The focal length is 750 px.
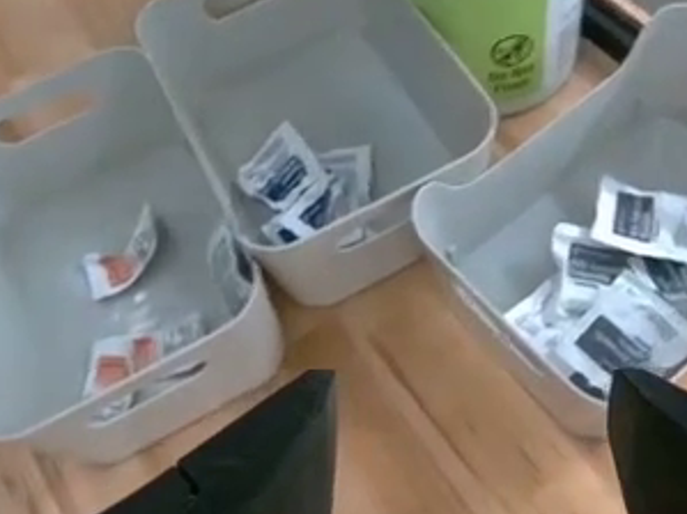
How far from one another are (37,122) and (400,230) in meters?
0.221

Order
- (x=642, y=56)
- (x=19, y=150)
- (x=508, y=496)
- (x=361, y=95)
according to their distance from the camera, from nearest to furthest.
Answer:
(x=508, y=496) < (x=642, y=56) < (x=19, y=150) < (x=361, y=95)

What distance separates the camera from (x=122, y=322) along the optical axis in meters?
0.425

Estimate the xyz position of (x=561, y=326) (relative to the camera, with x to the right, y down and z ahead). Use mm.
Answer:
(108, 34, 357)

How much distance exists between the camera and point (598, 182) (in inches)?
16.09

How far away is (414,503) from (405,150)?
207 mm

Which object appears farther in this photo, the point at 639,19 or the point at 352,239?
the point at 639,19

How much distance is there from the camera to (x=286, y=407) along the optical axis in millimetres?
91

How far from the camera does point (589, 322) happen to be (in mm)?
353

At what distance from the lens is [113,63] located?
428 mm

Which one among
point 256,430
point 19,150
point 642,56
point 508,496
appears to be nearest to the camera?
point 256,430

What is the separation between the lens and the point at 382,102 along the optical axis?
1.541ft

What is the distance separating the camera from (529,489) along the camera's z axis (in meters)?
0.342

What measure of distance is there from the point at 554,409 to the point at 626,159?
159 mm

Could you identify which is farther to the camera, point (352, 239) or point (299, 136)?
point (299, 136)

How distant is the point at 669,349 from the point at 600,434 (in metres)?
0.053

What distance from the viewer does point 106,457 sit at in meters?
0.376

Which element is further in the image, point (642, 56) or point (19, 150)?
point (19, 150)

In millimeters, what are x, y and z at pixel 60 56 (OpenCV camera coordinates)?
(-199, -143, 549)

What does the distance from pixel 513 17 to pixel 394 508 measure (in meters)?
0.254

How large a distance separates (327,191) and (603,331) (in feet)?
0.552

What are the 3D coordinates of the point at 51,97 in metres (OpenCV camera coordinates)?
(-0.161, -0.089, 0.429)

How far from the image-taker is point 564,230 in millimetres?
378
